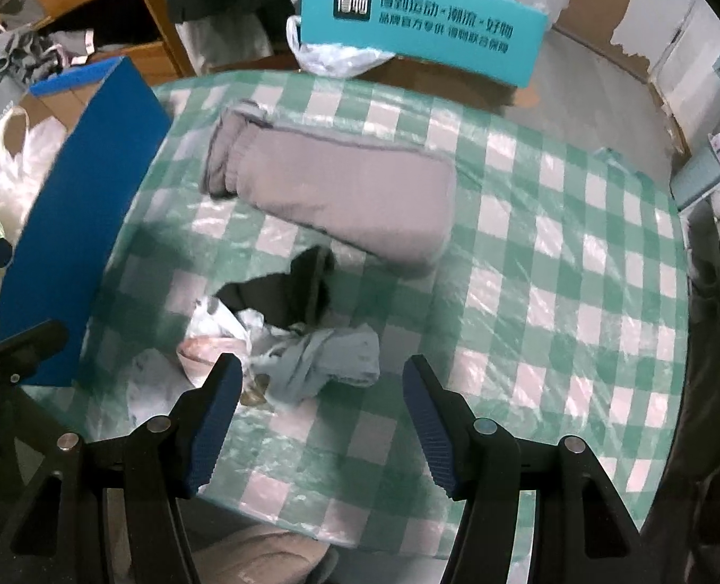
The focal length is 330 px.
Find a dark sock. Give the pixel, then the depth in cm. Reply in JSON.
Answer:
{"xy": [293, 288], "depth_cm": 21.2}

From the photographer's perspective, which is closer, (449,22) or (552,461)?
(552,461)

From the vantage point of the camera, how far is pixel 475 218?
10.72 inches

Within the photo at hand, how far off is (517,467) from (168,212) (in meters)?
0.29

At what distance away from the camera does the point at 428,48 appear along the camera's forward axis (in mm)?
356

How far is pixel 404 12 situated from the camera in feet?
1.03

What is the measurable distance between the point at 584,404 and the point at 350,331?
22.8 centimetres

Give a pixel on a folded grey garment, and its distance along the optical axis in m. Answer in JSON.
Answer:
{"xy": [336, 187], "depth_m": 0.228}

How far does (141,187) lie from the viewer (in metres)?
0.27

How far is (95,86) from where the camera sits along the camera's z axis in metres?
0.20

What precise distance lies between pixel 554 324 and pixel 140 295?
1.177 ft

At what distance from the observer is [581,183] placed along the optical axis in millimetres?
269

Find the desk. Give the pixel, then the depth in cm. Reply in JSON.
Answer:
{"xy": [574, 235], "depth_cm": 26.7}

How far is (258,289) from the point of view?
8.58 inches

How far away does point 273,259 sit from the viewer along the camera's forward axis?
255 millimetres

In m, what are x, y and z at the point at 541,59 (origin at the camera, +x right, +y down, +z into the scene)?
(0.709, -0.837, 0.839)

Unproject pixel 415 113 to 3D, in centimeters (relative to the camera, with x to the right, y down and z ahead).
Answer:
(5.7, -16.9, 27.7)

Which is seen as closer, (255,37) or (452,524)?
(452,524)

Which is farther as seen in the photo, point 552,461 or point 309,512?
point 309,512

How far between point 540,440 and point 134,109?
470mm
